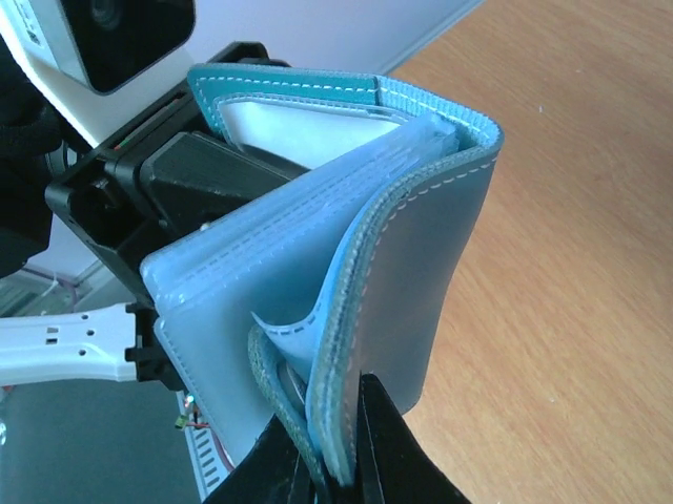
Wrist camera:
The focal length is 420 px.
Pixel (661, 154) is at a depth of 39.6 centimetres.
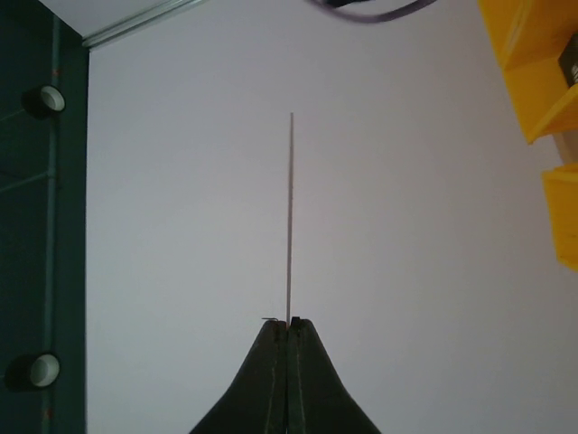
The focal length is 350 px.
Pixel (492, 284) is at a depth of 53.8 centimetres.
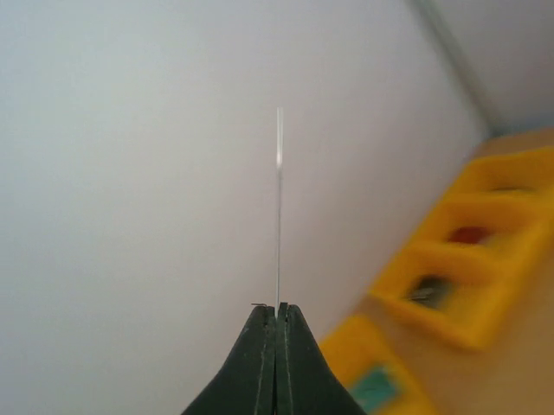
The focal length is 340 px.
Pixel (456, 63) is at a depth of 80.7 centimetres.
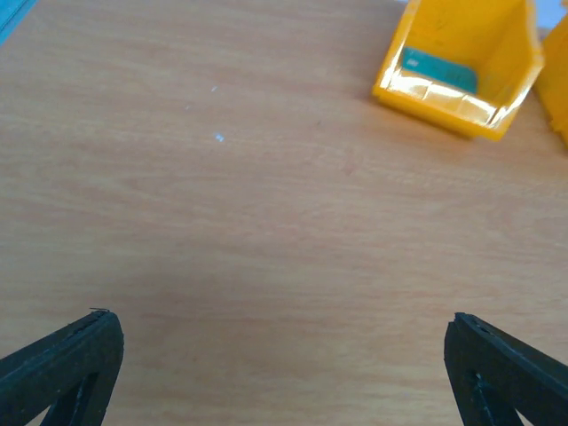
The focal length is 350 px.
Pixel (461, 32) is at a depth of 39.6 centimetres.
